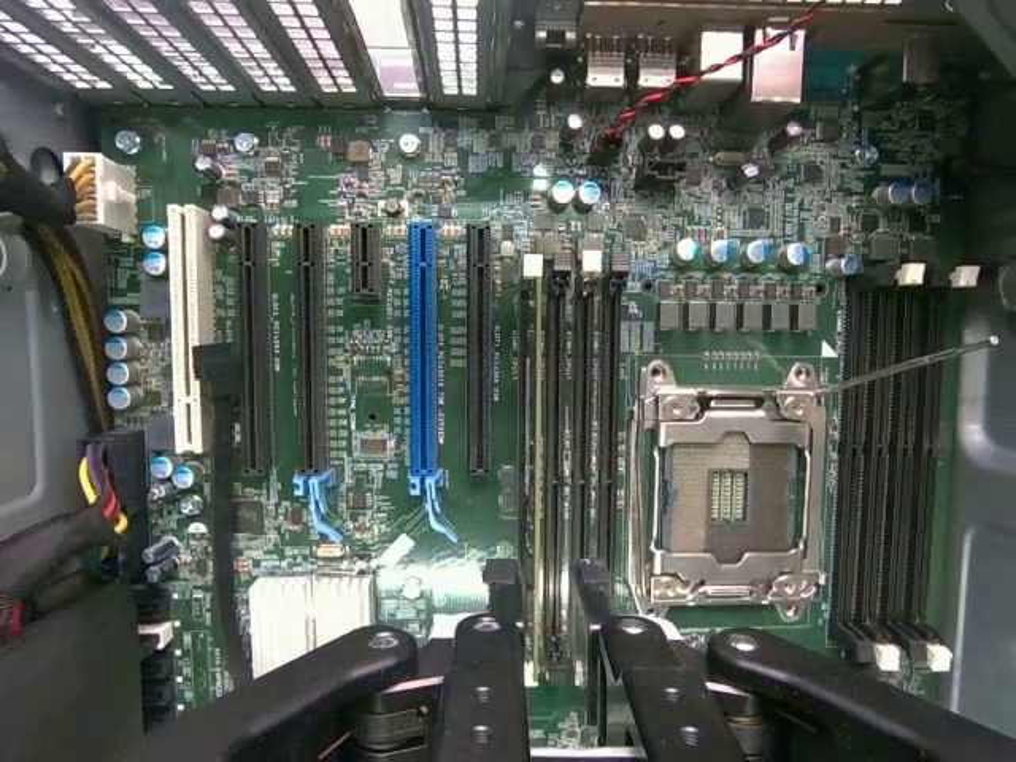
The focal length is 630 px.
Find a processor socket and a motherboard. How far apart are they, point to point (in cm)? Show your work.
Processor socket: pixel (738, 453), depth ≈ 23.8 cm
Motherboard: pixel (527, 342), depth ≈ 23.3 cm
Gap in the image plane ≈ 9.1 cm
Depth gap = 23.8 - 23.3 = 0.5 cm
Distance = sqrt(gap in the image plane^2 + depth gap^2) = sqrt(9.1^2 + 0.5^2) = 9.1 cm
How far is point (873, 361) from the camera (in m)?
0.24
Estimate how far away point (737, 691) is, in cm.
9.3
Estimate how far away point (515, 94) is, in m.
0.23
